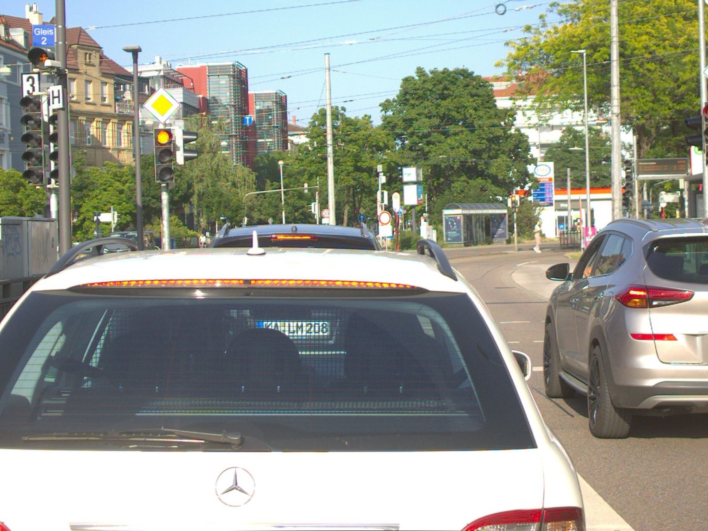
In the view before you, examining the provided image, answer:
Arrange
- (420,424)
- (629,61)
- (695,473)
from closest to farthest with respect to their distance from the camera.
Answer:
(420,424) < (695,473) < (629,61)

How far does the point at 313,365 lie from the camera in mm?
3658

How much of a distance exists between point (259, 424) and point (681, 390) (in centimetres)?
748

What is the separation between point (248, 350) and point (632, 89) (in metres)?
64.5

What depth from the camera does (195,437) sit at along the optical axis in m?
3.45

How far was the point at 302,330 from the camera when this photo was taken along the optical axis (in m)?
3.69

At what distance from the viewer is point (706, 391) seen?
33.9 feet

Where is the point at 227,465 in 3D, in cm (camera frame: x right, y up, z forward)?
(-28, -44, 334)

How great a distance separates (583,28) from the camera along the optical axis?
67400mm

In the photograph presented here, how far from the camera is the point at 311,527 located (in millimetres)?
3318

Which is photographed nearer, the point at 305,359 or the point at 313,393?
the point at 313,393

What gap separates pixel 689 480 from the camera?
9604 millimetres

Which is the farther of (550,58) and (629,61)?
(550,58)

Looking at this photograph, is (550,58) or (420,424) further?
(550,58)

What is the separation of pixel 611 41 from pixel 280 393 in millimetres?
65729

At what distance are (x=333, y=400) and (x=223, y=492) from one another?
0.32 m

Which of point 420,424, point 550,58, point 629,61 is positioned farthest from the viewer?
point 550,58

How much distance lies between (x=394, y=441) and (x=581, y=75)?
6619cm

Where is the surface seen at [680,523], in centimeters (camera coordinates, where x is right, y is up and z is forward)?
(175, -137, 813)

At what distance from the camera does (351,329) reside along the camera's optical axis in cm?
369

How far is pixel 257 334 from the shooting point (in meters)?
3.60

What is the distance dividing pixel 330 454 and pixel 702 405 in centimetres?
732

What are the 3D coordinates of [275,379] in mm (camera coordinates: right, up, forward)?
(-198, -286, 3847)
